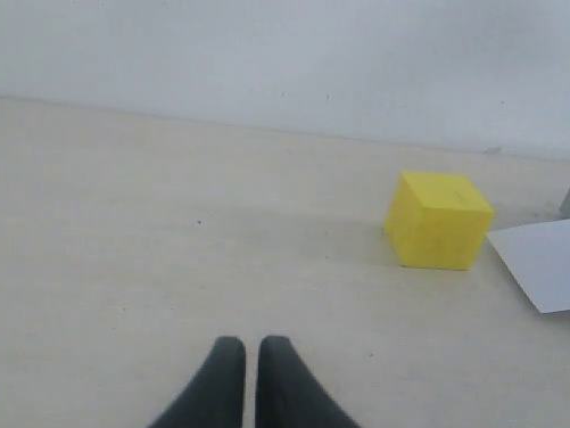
Does the width of the cube exceed 0.05 m?
1. No
2. Yes
2. Yes
I need the actual distance from the paper at column 566, row 262 to the cube at column 439, row 216, not the on-screen one.
1. 0.057 m
2. 0.118 m
2. 0.118 m
camera to the cube distance pls
1. 0.807 m
2. 0.450 m
3. 0.251 m
2. 0.450 m
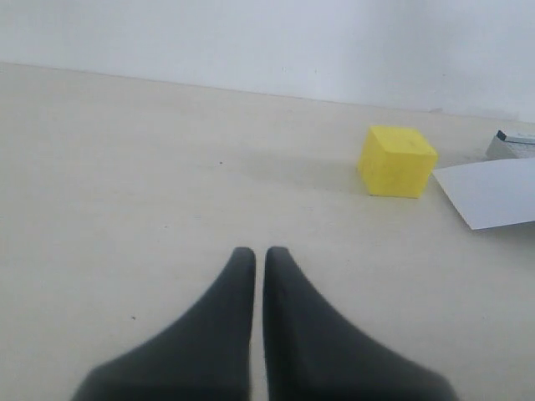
I need the actual distance from the paper at column 491, row 192 to the cube at column 398, row 158, not the on-screen one.
1. 0.066 m
2. 0.119 m
3. 0.214 m
2. 0.119 m
camera to the cube at column 398, row 158 distance pls
1. 0.450 m
2. 0.940 m
1. 0.450 m
